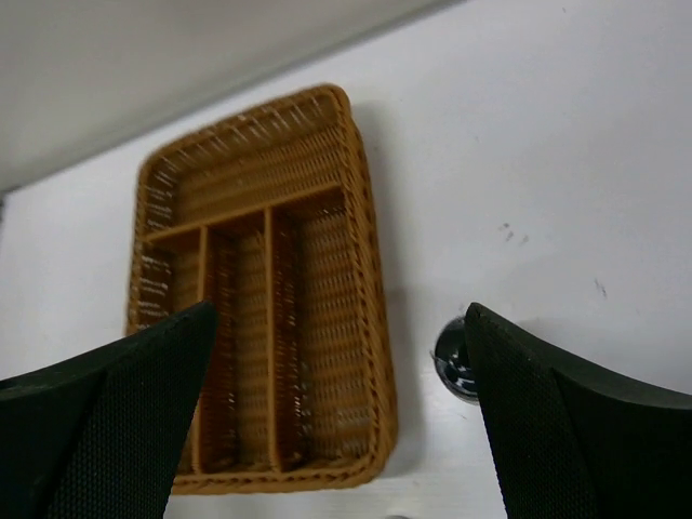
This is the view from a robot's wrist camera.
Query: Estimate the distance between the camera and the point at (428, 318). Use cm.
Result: 40.9 centimeters
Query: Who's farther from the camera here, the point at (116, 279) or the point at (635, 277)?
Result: The point at (116, 279)
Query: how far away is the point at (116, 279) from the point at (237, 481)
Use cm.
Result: 35.5 centimeters
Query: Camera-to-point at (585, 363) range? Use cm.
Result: 9.1 centimeters
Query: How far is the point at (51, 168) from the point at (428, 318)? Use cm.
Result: 71.2 centimeters
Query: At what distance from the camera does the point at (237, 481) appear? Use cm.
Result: 37.5 centimeters
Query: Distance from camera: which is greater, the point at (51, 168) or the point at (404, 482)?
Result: The point at (51, 168)
